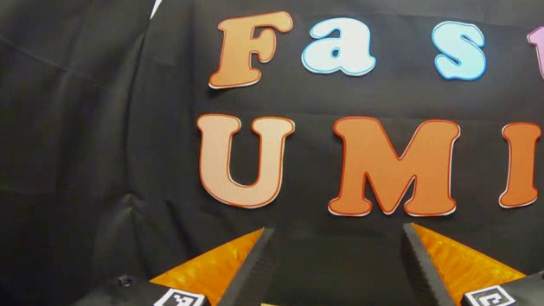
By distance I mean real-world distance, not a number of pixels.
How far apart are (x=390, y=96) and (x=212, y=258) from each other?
0.675 meters

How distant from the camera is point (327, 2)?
764 mm

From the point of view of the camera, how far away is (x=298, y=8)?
790 mm

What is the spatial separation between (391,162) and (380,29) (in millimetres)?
445

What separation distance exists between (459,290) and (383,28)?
0.820 m

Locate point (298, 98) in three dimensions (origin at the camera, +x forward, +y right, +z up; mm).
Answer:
(741, 72, 167)

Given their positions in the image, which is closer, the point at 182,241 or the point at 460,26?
the point at 460,26

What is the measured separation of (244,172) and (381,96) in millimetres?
440

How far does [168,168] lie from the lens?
85.2 centimetres

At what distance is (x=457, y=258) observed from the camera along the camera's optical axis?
9.5 centimetres

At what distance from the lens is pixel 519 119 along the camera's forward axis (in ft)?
1.744

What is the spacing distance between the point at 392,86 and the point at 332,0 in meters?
0.402

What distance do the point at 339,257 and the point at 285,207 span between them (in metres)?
0.208

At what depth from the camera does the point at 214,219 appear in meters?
0.785

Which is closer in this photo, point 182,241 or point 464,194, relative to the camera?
point 464,194

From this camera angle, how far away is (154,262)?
2.649 ft

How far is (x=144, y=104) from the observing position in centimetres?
89.2

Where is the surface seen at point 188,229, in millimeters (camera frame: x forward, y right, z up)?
(811, -267, -275)

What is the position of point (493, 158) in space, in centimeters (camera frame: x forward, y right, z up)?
(55.6, 56.6, -4.7)

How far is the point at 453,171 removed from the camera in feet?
1.943

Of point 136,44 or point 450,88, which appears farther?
point 136,44
